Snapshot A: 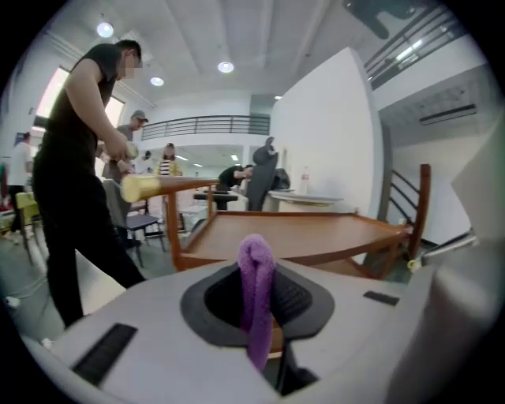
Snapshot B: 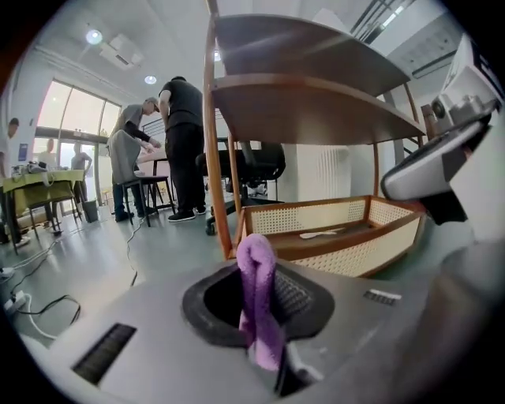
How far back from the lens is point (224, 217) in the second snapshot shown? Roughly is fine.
18 cm.
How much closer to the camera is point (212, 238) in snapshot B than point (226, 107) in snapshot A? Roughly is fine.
300 cm.
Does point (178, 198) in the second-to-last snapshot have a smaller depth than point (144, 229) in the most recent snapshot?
Nope.
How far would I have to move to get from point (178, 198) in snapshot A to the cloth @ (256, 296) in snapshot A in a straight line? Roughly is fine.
147 cm.
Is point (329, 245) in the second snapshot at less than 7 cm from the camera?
Nope.
